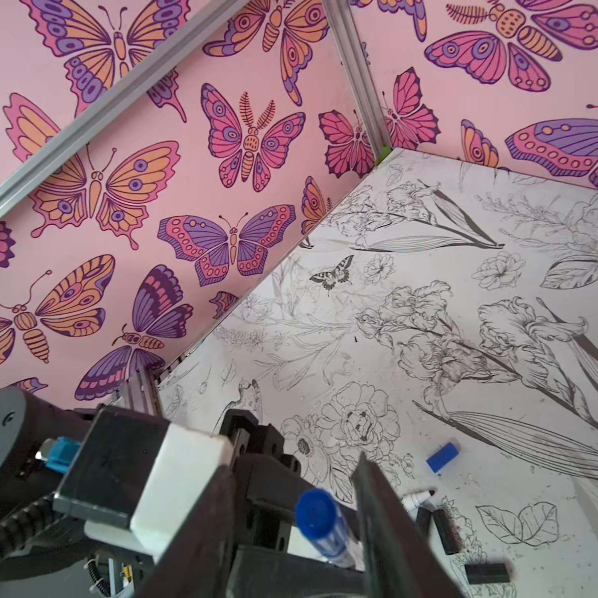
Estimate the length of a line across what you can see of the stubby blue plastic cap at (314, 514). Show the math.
Actual size ~ 1.2 cm
Edge pixels: (295, 514), (337, 514)
Size in pixels = 337 - 295 = 42 px
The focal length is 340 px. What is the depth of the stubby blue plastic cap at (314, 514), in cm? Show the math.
Depth = focal length * actual size / size in pixels = 340 * 1.2 / 42 = 9.7 cm
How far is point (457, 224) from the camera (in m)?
0.546
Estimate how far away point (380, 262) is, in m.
0.579
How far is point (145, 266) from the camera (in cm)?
65.8
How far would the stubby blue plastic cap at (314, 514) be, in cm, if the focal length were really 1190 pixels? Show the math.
Depth = focal length * actual size / size in pixels = 1190 * 1.2 / 42 = 34.0 cm
